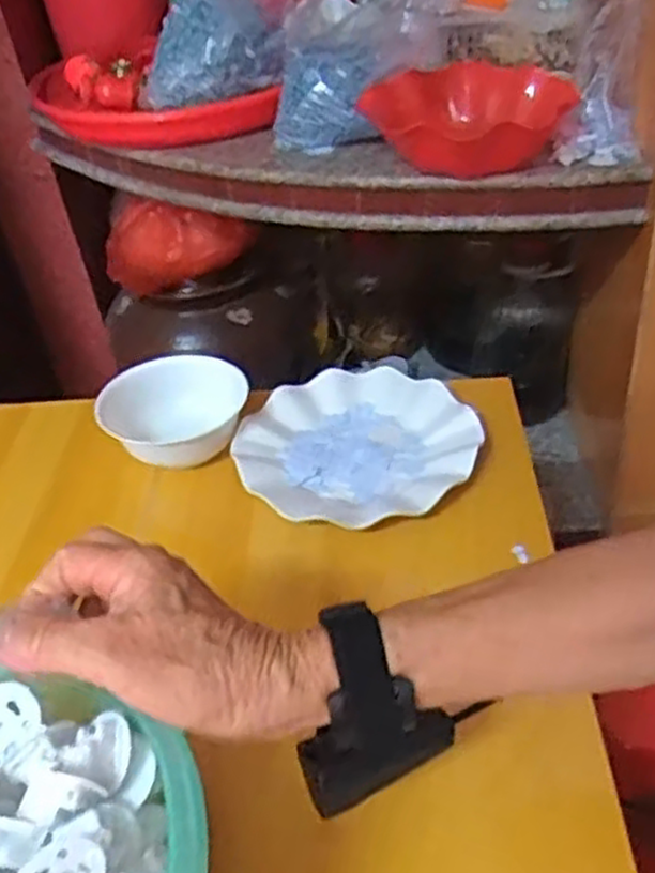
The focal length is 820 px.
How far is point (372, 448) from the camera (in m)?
0.636
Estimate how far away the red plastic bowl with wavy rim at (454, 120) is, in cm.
88.9
